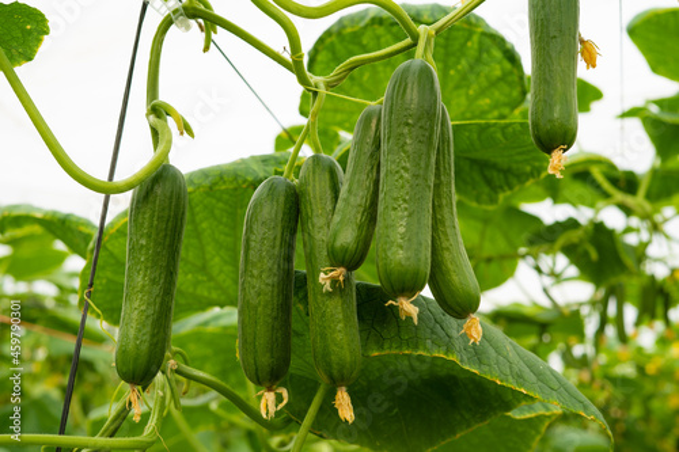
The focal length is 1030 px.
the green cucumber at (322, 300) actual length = 14 cm.
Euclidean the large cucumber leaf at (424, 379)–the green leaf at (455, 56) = 29 cm.
